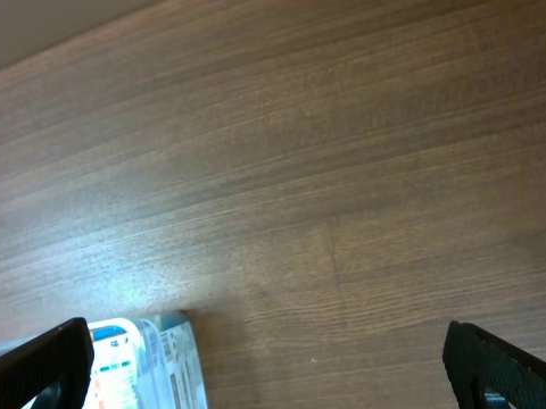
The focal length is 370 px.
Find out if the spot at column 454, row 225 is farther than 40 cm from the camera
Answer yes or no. No
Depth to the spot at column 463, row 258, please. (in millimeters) 300 mm
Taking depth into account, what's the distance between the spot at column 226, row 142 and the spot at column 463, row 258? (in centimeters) 23.6 cm
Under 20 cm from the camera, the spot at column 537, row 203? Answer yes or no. No
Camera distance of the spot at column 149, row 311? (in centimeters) 36.1 cm
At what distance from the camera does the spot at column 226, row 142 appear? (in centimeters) 36.4 cm
